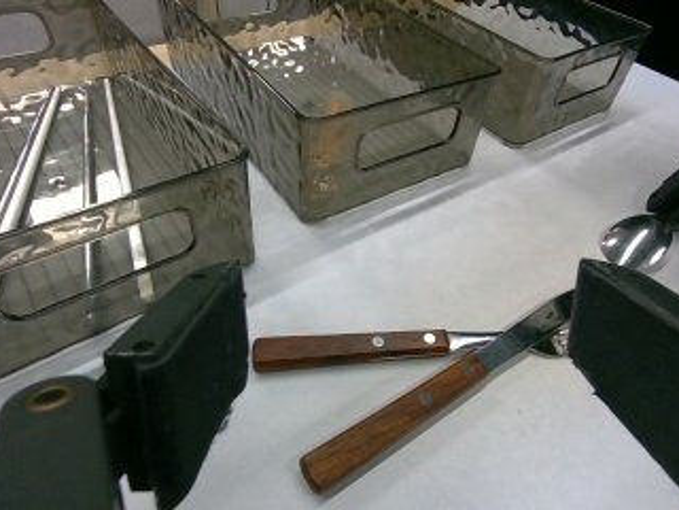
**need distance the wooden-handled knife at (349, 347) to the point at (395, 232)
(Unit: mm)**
About 99 mm

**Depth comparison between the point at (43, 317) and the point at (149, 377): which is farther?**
The point at (43, 317)

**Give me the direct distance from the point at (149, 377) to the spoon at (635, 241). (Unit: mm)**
About 321 mm

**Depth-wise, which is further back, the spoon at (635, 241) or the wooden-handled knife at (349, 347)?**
The spoon

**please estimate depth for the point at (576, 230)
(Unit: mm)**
About 309 mm

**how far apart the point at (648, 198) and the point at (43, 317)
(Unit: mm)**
About 396 mm

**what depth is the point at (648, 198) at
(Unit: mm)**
About 338 mm

